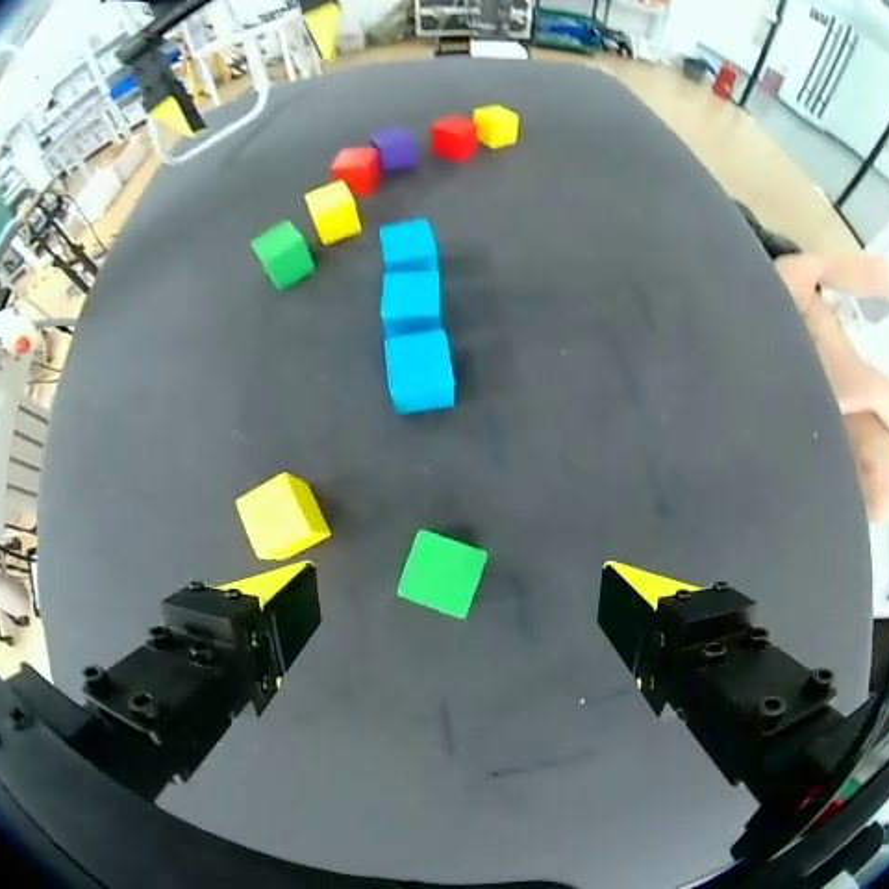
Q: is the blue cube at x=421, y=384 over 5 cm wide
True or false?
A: False
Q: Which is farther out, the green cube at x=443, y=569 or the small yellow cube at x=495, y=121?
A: The small yellow cube
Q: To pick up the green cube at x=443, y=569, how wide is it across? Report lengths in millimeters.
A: About 30 mm
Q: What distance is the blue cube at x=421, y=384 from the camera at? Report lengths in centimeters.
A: About 17.7 cm
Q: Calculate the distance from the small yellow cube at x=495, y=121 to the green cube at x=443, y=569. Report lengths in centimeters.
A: About 35.1 cm
